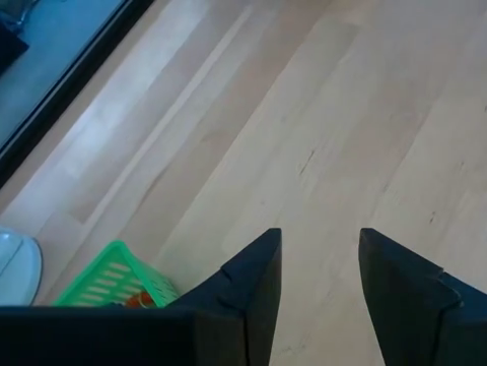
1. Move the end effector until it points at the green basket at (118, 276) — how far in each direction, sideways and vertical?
The alignment correction needed for the green basket in the end effector's frame is 13.3 centimetres left and 8.4 centimetres down.
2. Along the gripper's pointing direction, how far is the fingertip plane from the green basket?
Ignoring sideways offset, the green basket is ahead of the fingertips along the tool axis by 10.0 centimetres.
